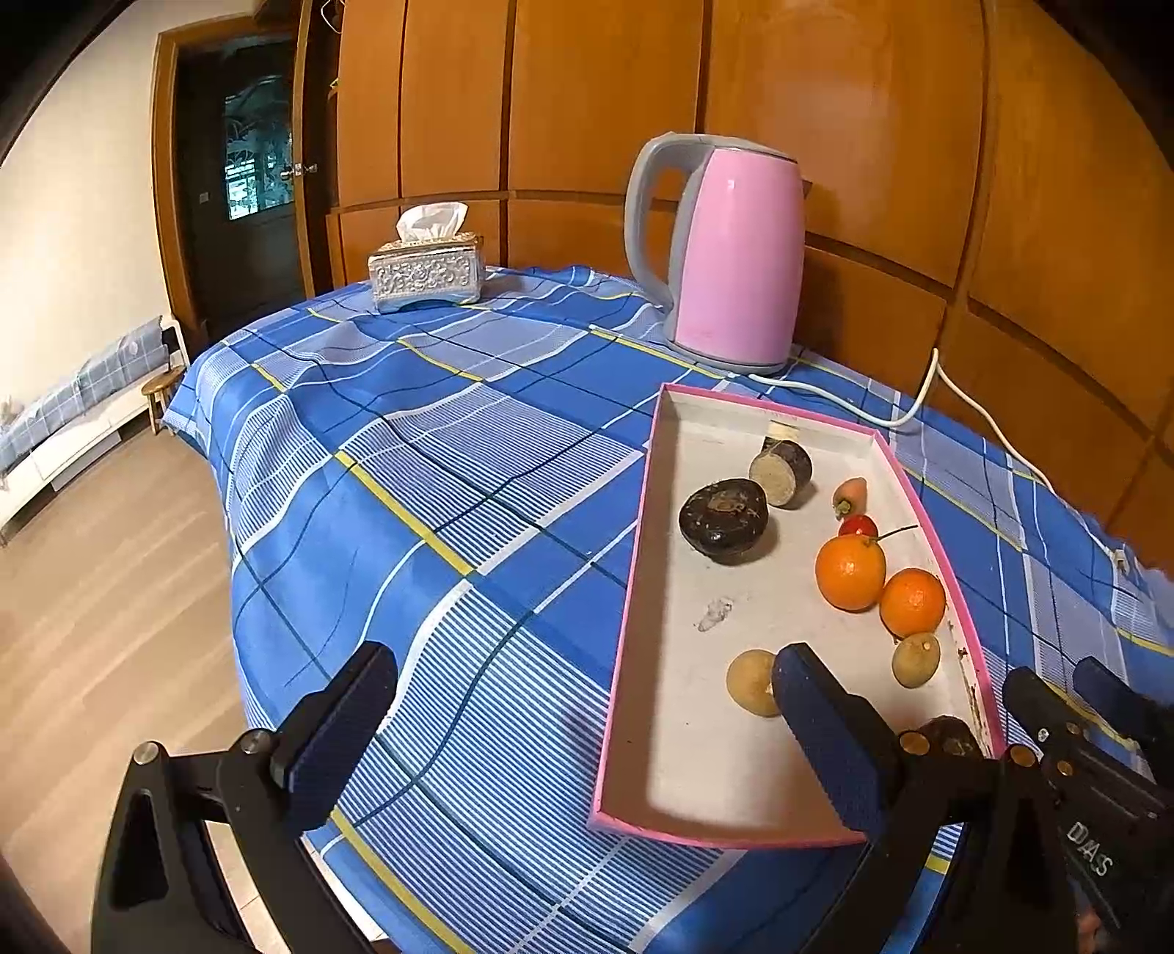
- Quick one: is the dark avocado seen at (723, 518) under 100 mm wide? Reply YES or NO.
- YES.
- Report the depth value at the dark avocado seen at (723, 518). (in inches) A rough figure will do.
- Looks like 9 in.
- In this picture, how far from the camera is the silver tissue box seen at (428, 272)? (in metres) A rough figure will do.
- Its depth is about 0.56 m.
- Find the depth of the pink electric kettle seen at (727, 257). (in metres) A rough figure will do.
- Its depth is about 0.36 m.
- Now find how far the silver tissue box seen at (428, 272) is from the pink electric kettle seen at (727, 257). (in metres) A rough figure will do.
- I get 0.42 m.
